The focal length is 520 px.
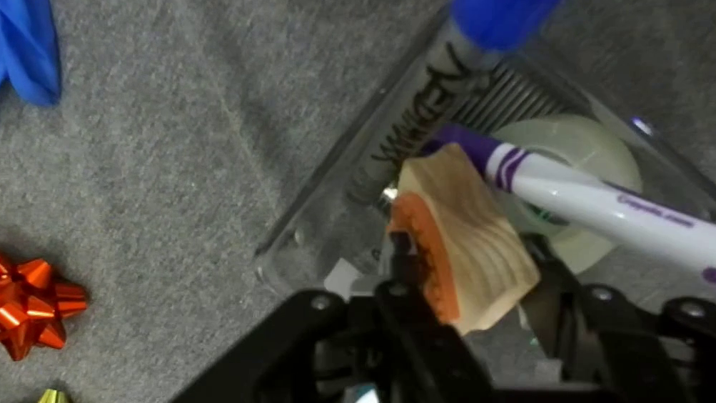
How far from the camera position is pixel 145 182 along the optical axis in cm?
24.7

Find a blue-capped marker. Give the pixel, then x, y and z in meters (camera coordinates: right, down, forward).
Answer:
(420,94), at (0.015, -0.025, 0.122)

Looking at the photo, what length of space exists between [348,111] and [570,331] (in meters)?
0.12

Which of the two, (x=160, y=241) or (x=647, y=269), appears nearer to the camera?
(x=647, y=269)

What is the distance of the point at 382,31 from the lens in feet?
0.64

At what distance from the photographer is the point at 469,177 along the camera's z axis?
14.7cm

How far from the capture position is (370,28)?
0.20m

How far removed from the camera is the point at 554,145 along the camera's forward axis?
0.500 ft

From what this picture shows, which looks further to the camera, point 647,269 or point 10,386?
point 10,386

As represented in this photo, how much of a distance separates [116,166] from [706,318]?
0.23 m

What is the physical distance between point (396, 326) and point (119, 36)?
0.18 metres

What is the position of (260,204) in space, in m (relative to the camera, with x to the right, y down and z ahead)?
(-0.044, 0.001, 0.237)

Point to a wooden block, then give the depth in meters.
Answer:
[478, 231], 0.137 meters

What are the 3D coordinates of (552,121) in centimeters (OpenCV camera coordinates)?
(5.8, -2.4, 15.5)

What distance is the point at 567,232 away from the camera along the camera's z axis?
0.16 m

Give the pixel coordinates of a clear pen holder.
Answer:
[310,237]

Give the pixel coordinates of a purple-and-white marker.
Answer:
(634,216)

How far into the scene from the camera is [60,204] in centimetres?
26.4

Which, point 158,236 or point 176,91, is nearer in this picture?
point 176,91

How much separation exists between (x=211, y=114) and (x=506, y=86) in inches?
4.95

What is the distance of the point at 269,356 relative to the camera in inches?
3.92
